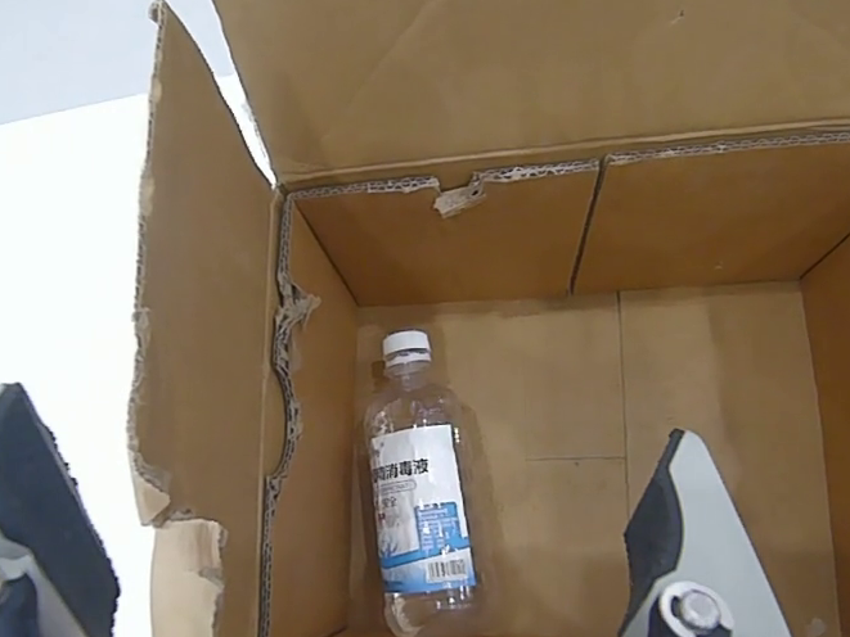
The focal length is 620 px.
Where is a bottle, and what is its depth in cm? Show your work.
Location: (413, 421)
Edges: (373, 490), (464, 479)
Span in pixels = sqrt((464 - 373)^2 + (490 - 479)^2) = 92 px
Actual span ≈ 5.3 cm
Distance = focal length * actual span / span in pixels = 620 * 5.3 / 92 = 35.7 cm
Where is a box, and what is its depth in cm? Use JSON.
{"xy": [619, 96], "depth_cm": 25.2}
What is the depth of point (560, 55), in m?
0.24
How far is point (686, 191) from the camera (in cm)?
29.4
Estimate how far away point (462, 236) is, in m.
0.34
